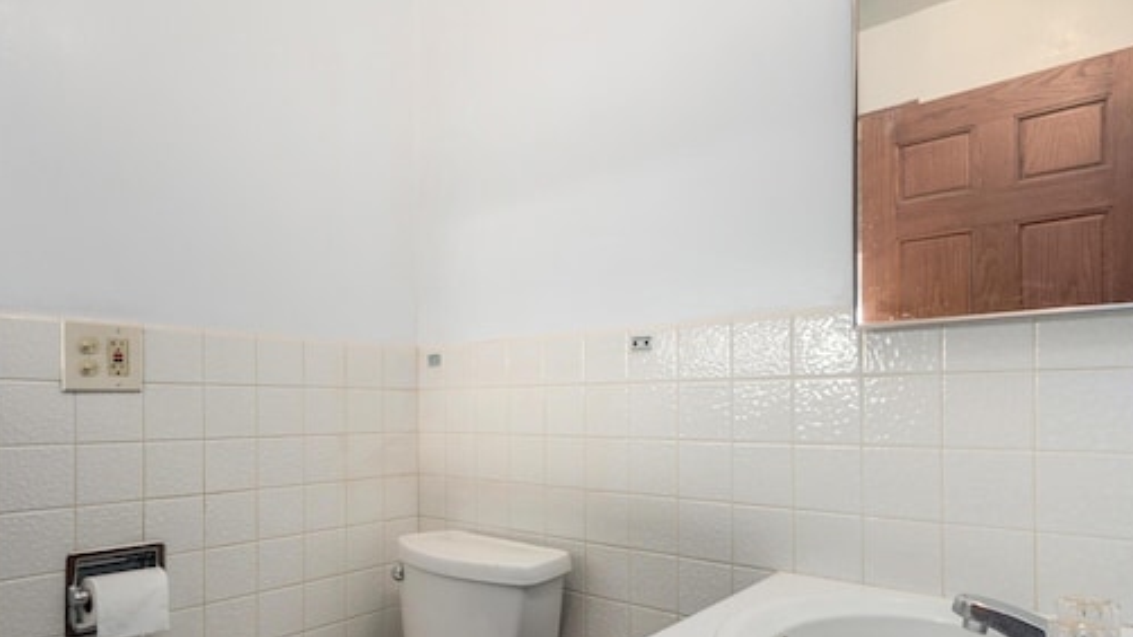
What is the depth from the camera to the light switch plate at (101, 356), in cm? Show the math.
Opposite edges: (61, 356), (143, 356)
True size across the view ≈ 14.8 cm
Apparent size = 143 − 61 = 82 px
Focal length ≈ 620 px
Distance = focal length × true size / apparent size = 620 × 14.8 / 82 = 111.9 cm
